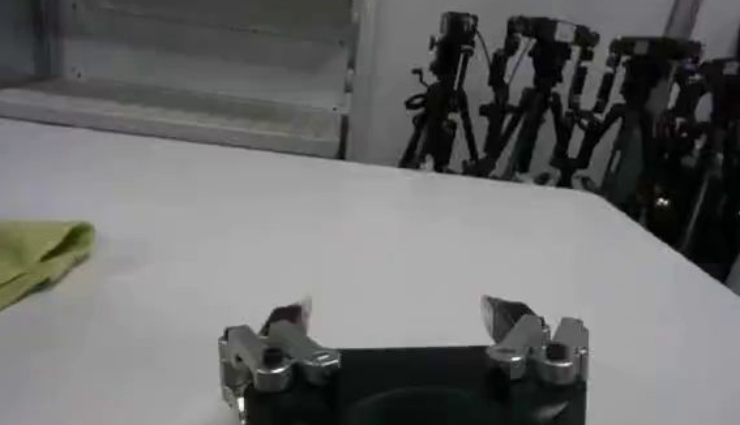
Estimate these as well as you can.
Input: Between point 354,305 and point 364,47, what's the distance?
A: 45.4 inches
B: 70.5 inches
Output: A
Input: Depth to point 739,164, please.
A: 12.2 inches
B: 27.9 inches
C: 42.1 inches
D: 18.5 inches
Output: C
Input: What's farther from the viewpoint: point 260,116 or point 354,305?
A: point 354,305
B: point 260,116
Output: B
Input: Is the camera closer to point 364,47 than to point 465,329?
A: Yes
B: No
Output: B
